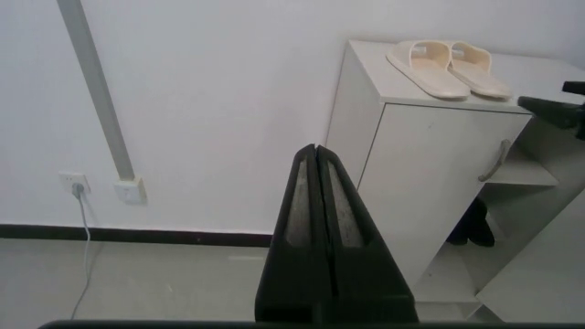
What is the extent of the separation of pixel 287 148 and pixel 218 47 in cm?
29.7

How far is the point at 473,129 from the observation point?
1.471 ft

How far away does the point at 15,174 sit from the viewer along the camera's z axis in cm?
82.4

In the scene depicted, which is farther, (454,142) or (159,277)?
(159,277)

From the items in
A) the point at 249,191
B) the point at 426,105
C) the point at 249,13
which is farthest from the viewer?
the point at 249,191

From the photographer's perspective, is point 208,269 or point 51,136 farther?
point 208,269

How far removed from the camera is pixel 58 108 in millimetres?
700

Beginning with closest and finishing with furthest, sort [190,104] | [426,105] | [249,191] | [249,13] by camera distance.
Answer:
1. [426,105]
2. [249,13]
3. [190,104]
4. [249,191]

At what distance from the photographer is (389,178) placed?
1.636 ft

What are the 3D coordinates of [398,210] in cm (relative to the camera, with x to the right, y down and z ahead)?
(20.0, 8.0, 55.6)

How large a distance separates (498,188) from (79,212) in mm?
1233

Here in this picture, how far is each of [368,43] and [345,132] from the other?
192 millimetres

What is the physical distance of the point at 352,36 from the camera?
61.8 centimetres

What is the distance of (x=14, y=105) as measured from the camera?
69.4cm

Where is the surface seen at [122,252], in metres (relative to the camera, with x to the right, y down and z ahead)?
(-0.563, 0.283, 0.986)

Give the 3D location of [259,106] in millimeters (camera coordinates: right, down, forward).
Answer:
(-77, -146, 711)

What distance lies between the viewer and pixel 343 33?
616 mm

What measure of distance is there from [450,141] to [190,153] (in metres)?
0.609

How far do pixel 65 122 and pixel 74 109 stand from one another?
0.168ft

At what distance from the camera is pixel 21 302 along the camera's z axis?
85.4 centimetres

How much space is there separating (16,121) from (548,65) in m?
1.205

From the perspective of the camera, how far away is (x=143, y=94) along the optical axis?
2.233ft

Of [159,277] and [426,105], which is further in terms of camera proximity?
[159,277]
